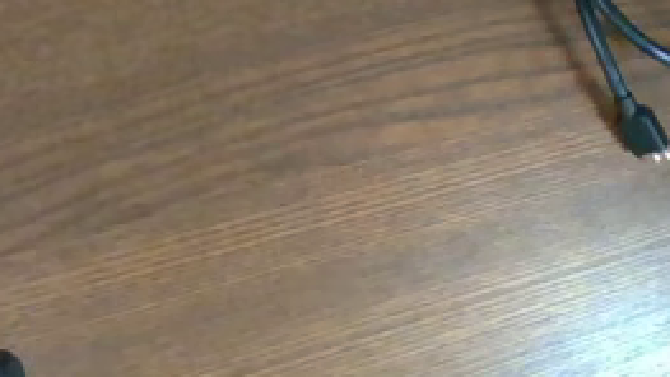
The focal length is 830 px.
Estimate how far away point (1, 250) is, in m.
0.265
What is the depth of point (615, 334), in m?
0.336
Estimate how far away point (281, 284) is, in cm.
29.4
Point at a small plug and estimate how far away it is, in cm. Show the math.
Position in the image: (643, 136)
Endpoints: (619, 100), (660, 161)
Size in pixels = sqrt((660 - 619)**2 + (161 - 100)**2) = 73 px
Physical size ~ 3.1 cm
Depth = focal length * physical size / size in pixels = 830 * 3.1 / 73 = 35.2 cm
